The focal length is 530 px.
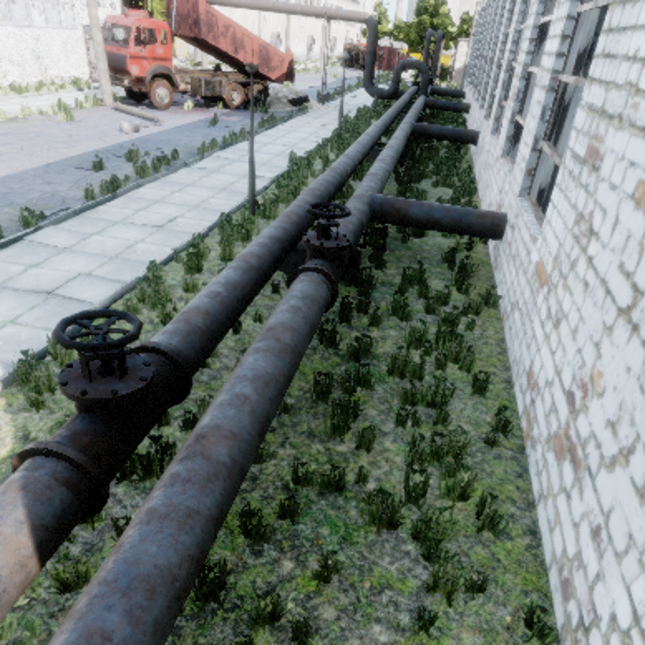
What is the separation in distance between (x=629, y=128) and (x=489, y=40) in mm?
27837

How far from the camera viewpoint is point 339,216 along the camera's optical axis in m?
7.81

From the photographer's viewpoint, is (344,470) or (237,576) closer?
(237,576)

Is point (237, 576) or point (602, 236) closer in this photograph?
point (237, 576)

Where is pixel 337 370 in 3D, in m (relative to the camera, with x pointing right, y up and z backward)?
(0.24, -0.74, -7.76)

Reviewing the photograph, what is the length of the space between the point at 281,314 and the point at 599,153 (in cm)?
396

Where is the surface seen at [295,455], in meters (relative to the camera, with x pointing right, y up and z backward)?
(-0.30, -1.56, -6.03)

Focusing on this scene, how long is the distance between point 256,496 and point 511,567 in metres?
2.65

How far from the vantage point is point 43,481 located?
147 inches

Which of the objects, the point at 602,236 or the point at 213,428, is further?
the point at 602,236

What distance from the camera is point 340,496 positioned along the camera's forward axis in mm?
5482

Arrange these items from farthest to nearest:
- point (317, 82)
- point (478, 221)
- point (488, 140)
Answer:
point (317, 82) → point (488, 140) → point (478, 221)

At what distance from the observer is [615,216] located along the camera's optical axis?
500cm

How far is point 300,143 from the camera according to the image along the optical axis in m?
24.2

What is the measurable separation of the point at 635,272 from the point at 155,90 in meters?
28.0

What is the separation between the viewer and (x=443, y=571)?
4.33 m

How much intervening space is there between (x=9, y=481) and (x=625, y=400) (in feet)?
15.0

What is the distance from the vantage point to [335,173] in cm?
1354

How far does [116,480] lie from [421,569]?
320 centimetres

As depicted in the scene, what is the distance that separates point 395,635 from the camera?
4.09 m

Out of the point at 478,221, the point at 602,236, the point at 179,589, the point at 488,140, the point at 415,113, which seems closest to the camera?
the point at 179,589

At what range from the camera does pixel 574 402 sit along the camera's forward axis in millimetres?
5025

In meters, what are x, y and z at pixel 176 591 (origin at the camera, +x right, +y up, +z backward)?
(-0.91, -1.68, -3.17)
